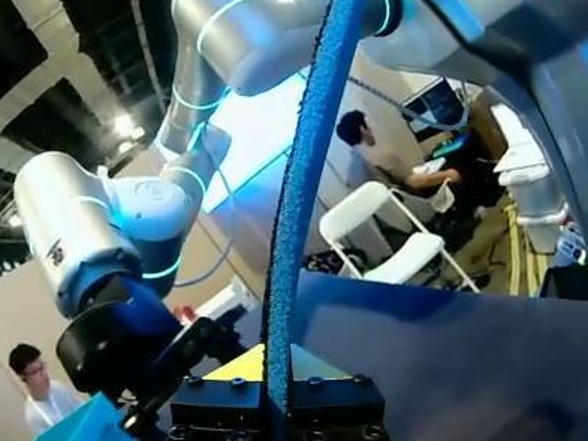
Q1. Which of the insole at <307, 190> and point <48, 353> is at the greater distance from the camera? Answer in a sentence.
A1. Point <48, 353> is deeper.

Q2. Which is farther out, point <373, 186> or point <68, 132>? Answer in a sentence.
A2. I'd go with point <68, 132>.

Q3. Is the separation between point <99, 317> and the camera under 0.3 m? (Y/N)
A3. Y

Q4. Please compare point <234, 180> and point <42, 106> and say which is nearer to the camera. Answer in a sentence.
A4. The nearer one is point <234, 180>.

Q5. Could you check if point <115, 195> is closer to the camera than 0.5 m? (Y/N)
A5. Y

